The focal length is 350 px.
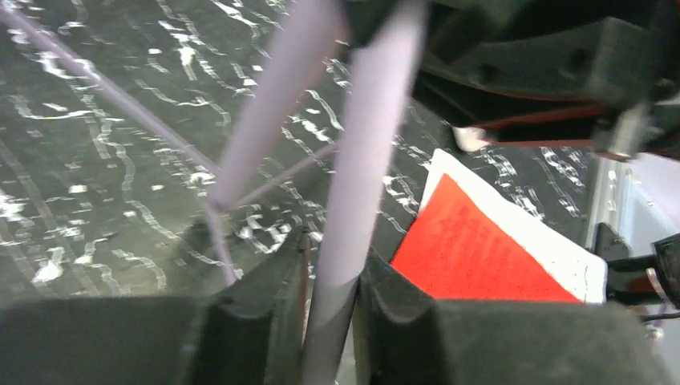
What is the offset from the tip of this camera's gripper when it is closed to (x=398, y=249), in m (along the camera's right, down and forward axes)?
(0.066, 0.034, 0.188)

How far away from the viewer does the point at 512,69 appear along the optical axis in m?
0.121

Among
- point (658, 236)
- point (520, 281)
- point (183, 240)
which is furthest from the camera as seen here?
point (658, 236)

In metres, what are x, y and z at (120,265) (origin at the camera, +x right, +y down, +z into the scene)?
(-0.142, 0.047, 0.229)

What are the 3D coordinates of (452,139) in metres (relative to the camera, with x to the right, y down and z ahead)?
(0.152, -0.071, 0.442)

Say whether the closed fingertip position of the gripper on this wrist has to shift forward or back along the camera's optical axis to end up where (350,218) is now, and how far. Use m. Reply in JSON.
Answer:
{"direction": "back", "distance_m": 0.056}

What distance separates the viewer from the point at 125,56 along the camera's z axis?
0.926ft

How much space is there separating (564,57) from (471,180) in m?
0.339

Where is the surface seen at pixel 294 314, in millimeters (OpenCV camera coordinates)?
(-10, 32, 93)

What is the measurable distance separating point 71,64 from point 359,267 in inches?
11.38

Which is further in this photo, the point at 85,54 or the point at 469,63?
the point at 85,54

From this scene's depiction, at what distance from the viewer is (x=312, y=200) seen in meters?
0.315

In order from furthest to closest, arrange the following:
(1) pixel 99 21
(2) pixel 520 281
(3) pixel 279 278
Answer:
(2) pixel 520 281 → (1) pixel 99 21 → (3) pixel 279 278

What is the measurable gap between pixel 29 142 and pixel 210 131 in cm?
12.0

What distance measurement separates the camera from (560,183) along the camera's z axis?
1.734 ft

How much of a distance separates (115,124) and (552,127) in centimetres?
28.3

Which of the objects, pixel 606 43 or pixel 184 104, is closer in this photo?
pixel 606 43

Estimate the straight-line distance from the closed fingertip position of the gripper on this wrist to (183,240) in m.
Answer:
0.150

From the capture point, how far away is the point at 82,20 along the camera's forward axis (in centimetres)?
27.7

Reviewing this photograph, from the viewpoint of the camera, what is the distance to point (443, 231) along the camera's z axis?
0.375 metres

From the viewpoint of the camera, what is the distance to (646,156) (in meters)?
0.618

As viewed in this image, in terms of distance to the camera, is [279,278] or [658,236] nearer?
[279,278]

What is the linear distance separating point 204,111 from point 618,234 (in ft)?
2.083

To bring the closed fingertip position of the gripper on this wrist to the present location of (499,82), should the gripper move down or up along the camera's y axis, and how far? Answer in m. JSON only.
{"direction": "up", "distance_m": 0.059}

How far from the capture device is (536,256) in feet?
1.420

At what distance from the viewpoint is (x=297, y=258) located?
0.106 metres

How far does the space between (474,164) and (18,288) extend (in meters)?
0.449
